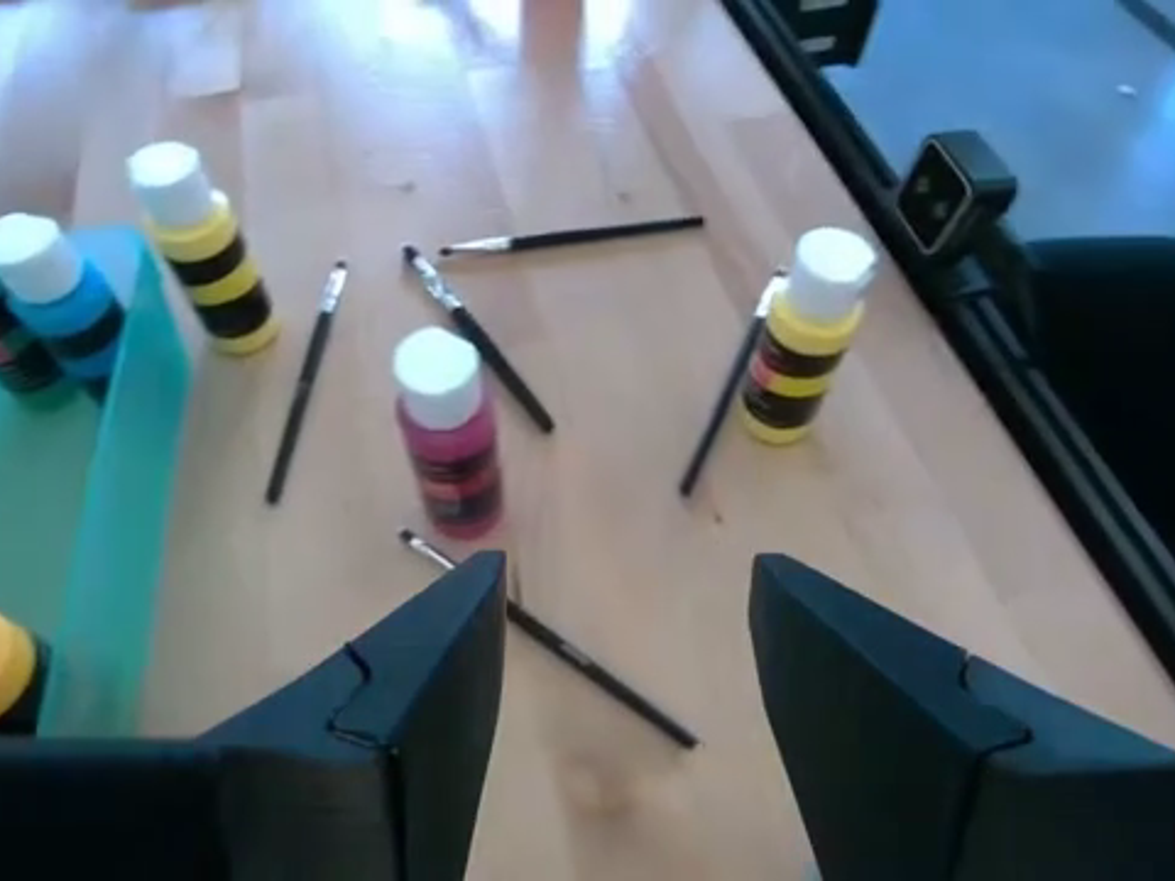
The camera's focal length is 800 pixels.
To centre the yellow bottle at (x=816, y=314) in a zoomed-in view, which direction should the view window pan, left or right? right
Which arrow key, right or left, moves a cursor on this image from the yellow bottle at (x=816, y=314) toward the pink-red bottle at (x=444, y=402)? left
